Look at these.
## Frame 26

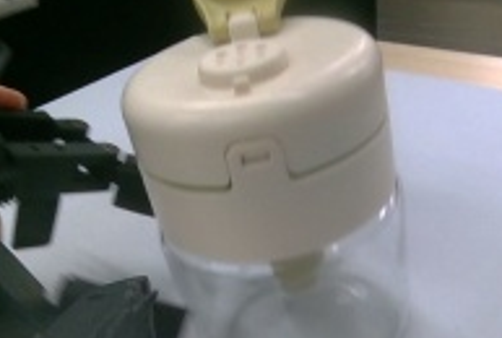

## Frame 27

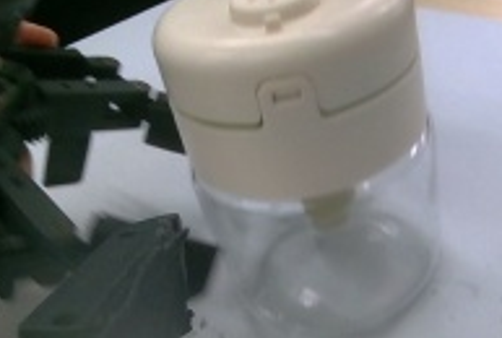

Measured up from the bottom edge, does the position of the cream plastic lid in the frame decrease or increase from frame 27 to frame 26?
decrease

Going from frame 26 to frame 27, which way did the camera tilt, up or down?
down

